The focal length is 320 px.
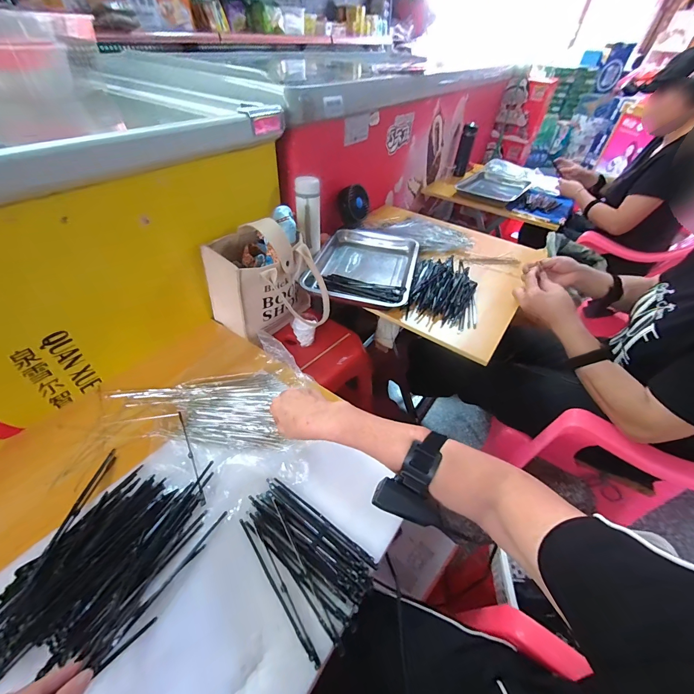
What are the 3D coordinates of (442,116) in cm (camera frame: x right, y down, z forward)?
(39.7, -95.7, 132.8)

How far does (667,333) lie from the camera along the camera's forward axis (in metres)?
0.58

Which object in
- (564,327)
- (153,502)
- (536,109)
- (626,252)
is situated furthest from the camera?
(536,109)

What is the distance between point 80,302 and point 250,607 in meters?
0.72

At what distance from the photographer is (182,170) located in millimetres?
790

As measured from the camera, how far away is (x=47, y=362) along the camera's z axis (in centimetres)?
58.1

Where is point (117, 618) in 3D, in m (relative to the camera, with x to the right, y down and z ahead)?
(-0.272, 0.321, 0.379)

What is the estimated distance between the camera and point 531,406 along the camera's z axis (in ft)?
2.63

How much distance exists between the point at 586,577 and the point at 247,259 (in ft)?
2.42

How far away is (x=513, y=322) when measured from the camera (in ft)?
2.66

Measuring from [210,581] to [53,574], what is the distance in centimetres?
19.3

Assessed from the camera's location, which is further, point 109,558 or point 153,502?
point 153,502

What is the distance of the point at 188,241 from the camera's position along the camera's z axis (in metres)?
0.85

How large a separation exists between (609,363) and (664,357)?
0.375 ft

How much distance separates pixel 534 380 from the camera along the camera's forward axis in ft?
2.62

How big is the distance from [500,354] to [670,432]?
356mm

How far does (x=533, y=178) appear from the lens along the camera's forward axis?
1487mm

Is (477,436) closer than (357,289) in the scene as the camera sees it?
No

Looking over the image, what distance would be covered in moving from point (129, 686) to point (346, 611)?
252mm

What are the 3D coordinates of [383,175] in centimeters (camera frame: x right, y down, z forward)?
(13.8, -64.1, 119.5)

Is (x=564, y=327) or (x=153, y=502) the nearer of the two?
(x=153, y=502)

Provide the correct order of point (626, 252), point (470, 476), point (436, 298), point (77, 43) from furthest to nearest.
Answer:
point (626, 252) > point (77, 43) > point (436, 298) > point (470, 476)

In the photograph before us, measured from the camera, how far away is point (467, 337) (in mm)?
737
